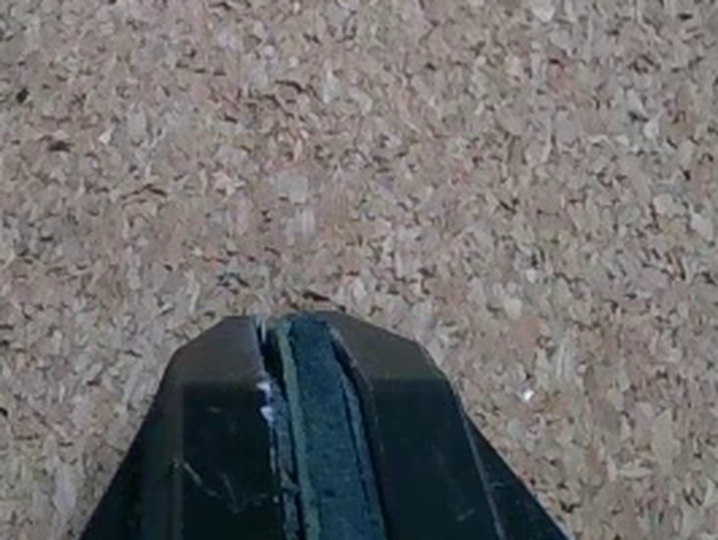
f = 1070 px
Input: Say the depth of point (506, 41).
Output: roughly 120 mm
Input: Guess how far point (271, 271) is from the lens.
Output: roughly 110 mm
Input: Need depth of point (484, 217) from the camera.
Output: roughly 113 mm
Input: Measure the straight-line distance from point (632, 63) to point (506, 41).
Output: roughly 13 mm
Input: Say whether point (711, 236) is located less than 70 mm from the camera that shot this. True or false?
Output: false
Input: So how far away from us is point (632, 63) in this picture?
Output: roughly 119 mm
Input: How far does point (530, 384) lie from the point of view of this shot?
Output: roughly 107 mm
